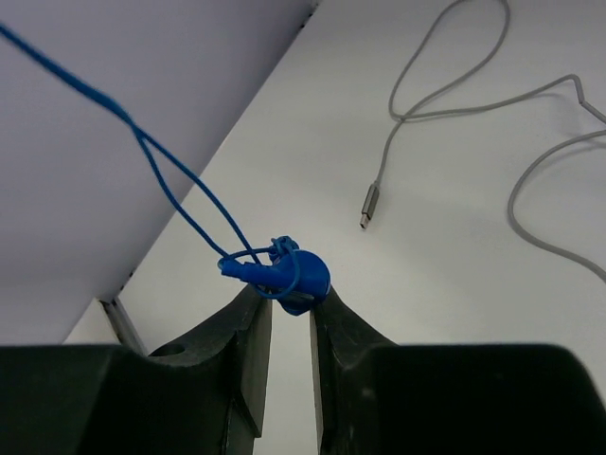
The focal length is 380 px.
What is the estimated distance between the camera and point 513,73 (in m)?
0.376

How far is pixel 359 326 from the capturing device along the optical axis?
89mm

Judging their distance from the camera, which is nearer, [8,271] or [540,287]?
[540,287]

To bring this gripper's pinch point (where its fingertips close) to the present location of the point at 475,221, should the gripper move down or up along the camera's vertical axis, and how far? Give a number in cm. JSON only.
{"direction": "up", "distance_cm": 2.7}

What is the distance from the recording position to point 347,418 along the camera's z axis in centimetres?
4.4

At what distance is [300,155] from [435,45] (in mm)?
222

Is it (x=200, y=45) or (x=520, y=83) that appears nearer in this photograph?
(x=520, y=83)

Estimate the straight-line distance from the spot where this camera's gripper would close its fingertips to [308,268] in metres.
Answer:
0.028

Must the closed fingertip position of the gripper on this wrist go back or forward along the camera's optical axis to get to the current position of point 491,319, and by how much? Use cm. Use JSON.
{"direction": "forward", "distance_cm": 13.4}

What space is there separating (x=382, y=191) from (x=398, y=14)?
314mm

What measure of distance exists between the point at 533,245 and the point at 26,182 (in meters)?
0.700

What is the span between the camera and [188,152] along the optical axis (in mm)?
731

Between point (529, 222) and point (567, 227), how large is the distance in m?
0.026

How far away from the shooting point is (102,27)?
591 millimetres

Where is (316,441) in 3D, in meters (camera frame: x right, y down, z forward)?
(0.010, 0.183, 0.322)

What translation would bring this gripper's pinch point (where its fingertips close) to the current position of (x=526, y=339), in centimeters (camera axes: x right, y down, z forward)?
(16.3, 5.9, 11.4)

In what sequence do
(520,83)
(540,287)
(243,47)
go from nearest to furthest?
(540,287) < (520,83) < (243,47)

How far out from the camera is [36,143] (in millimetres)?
586

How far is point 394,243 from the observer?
14.52 inches

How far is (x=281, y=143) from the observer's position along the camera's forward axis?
0.572 m

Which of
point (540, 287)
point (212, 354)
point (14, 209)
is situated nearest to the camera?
point (212, 354)

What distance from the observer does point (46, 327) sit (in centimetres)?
67.4

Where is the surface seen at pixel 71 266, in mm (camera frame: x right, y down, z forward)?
(-420, 66, 668)

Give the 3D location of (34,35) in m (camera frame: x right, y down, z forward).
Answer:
(-0.399, -0.287, 0.546)

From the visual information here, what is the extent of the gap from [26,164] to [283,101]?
0.423 metres

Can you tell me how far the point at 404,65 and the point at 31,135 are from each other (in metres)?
0.570

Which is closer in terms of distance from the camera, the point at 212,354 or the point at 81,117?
the point at 212,354
